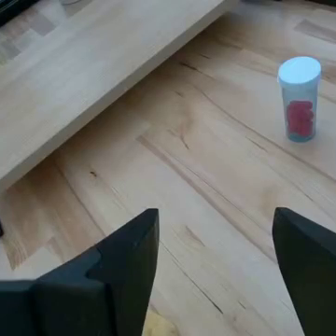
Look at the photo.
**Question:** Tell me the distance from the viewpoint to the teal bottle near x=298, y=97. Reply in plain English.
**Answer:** It's 20.2cm away.

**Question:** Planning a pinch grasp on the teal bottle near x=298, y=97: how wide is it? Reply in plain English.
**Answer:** About 2.2cm.

